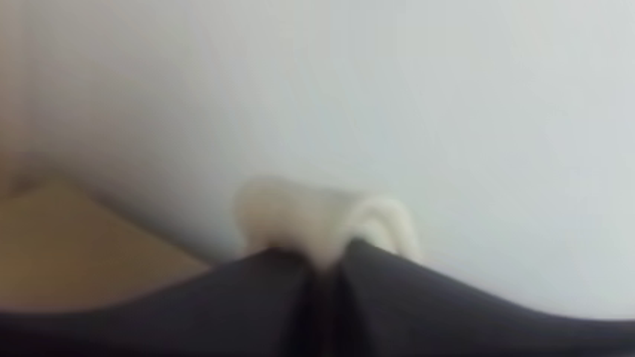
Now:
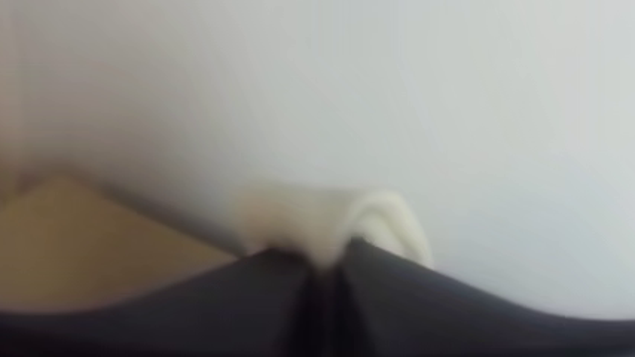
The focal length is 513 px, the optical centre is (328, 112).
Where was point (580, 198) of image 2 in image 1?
[550, 236]
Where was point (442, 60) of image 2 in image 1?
[429, 100]
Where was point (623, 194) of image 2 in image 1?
[591, 234]
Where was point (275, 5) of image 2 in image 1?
[278, 36]
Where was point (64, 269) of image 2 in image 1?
[57, 268]
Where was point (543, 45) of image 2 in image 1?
[523, 92]
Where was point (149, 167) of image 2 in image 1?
[144, 179]
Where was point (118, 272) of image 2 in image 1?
[109, 276]
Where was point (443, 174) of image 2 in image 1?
[423, 206]
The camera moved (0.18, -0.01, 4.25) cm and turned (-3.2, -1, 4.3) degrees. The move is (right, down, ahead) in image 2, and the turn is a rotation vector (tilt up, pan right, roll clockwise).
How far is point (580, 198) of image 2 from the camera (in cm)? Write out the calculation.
Same point in image 1: (550, 236)
Lens distortion: too large to triangulate
Depth by eye ≈ 51.7 cm
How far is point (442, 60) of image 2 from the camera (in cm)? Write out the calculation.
Same point in image 1: (429, 100)
Lens distortion: small
Without the rotation = (429, 100) rotated by (3.2, 1, -4.3) degrees = (436, 63)
Shift in x = 436 − 442 = -6 px, too small to triangulate
Depth by eye ≈ 54.3 cm
